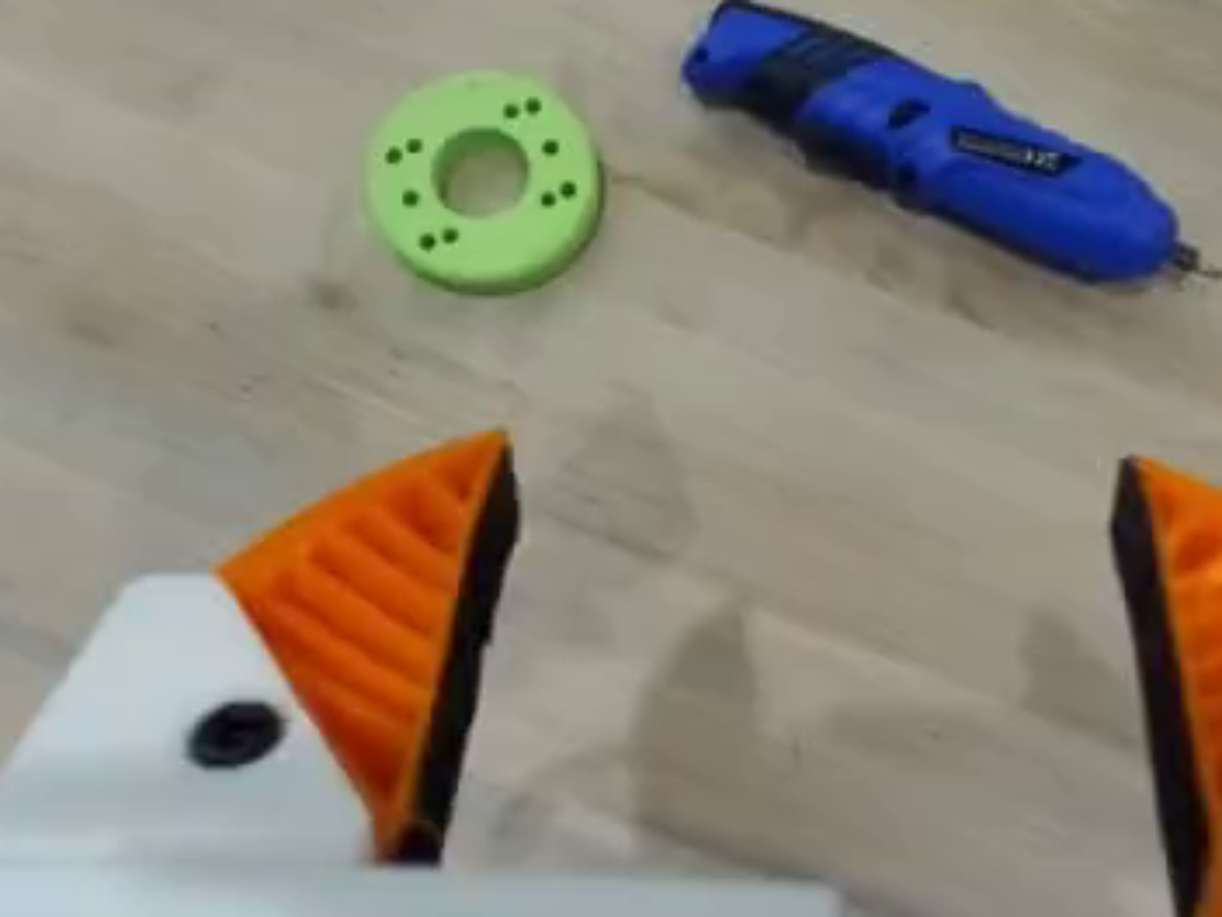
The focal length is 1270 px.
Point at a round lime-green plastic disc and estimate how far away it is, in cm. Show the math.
Pixel: (505, 248)
Edge pixels: (369, 180), (598, 180)
Size in the image = 598 - 369 = 229 px
True size: about 8.9 cm
Distance from the camera = focal length * true size / size in the image = 1270 * 8.9 / 229 = 49.4 cm
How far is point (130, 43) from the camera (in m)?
0.521
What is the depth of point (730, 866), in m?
0.463
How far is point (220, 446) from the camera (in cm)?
48.6
